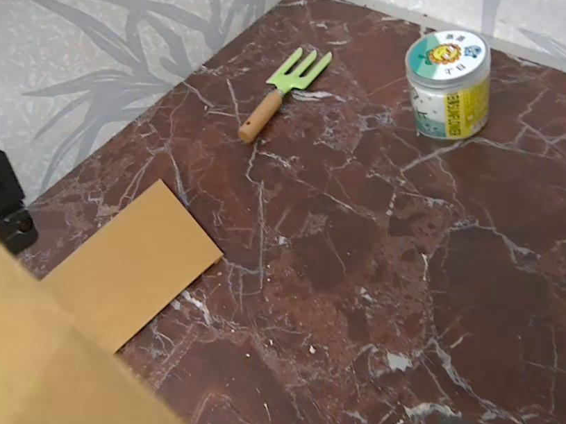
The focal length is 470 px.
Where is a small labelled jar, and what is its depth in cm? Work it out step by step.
Location: (448, 62)
Edge pixels: (410, 84), (489, 84)
Size in pixels = 489 - 410 = 79 px
Physical size: about 8.0 cm
Distance from the camera = focal length * physical size / size in pixels = 470 * 8.0 / 79 = 47.6 cm
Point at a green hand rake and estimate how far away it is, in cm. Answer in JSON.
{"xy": [285, 80], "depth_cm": 69.1}
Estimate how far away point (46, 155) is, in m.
0.786
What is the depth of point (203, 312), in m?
0.508
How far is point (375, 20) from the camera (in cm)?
72.4
